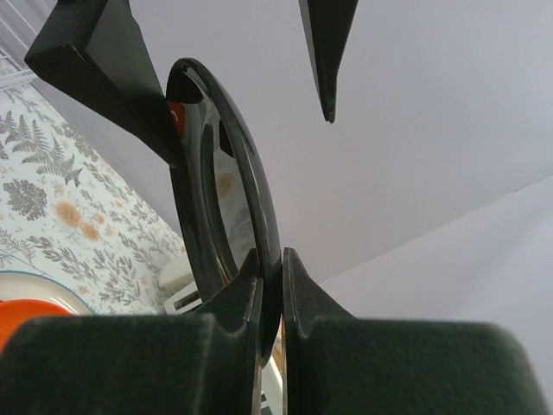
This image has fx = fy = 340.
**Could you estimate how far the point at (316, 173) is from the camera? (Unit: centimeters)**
Close to 73.7 cm.

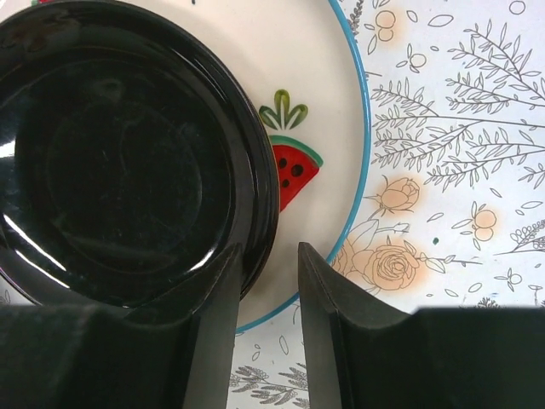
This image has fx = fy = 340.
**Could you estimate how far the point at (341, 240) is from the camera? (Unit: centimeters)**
Close to 15.8 cm.

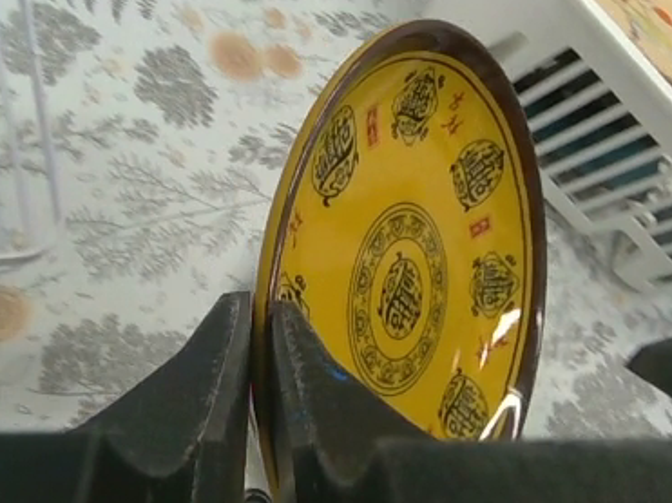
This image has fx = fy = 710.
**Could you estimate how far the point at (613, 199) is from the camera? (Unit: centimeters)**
Close to 60.3 cm.

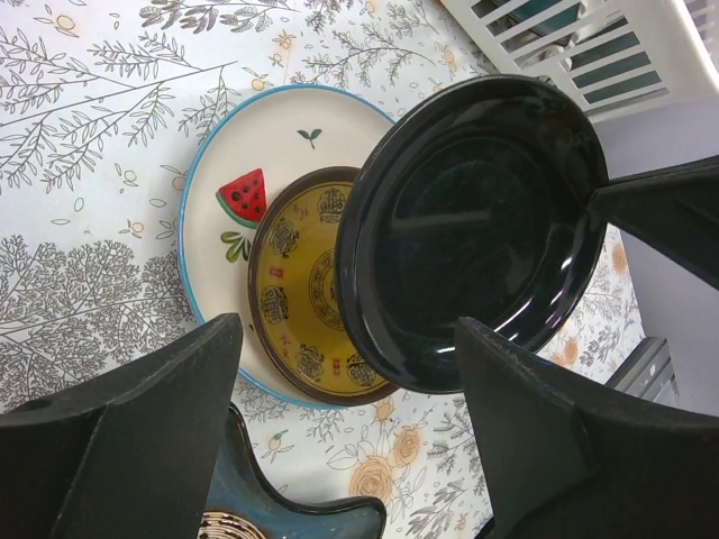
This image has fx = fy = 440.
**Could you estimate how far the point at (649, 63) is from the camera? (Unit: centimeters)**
Close to 35.6 cm.

